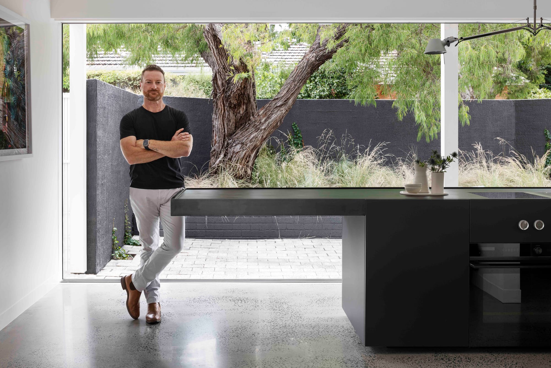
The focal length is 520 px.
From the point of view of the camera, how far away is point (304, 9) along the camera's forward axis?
3895 mm

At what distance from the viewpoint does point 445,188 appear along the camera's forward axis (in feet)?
11.2

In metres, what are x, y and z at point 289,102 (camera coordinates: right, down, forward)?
(0.14, -0.84, 5.39)

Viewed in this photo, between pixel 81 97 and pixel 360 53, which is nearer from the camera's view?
pixel 81 97

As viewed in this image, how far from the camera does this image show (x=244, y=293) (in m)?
3.87

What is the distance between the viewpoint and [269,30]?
519cm

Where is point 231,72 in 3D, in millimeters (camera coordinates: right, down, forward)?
(-455, -1155, 5371)

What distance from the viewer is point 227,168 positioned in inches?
205

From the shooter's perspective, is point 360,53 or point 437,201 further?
point 360,53

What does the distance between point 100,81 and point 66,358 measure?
2.59m

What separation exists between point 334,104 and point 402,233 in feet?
9.65

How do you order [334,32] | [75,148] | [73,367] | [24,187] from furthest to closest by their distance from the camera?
[334,32], [75,148], [24,187], [73,367]

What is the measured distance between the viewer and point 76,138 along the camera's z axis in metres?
4.28

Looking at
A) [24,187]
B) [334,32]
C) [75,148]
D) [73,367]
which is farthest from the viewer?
[334,32]

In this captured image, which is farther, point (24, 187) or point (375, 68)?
point (375, 68)

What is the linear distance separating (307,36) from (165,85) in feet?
7.36

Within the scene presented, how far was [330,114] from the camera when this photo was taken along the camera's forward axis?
5348 millimetres

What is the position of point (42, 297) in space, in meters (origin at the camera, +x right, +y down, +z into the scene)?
(-1.67, 0.82, 3.72)

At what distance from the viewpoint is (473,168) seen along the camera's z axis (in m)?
5.01

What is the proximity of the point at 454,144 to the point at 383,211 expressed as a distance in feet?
6.55

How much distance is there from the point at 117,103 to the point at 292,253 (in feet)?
7.29

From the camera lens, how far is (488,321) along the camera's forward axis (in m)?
2.67

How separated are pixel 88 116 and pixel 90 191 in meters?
0.63
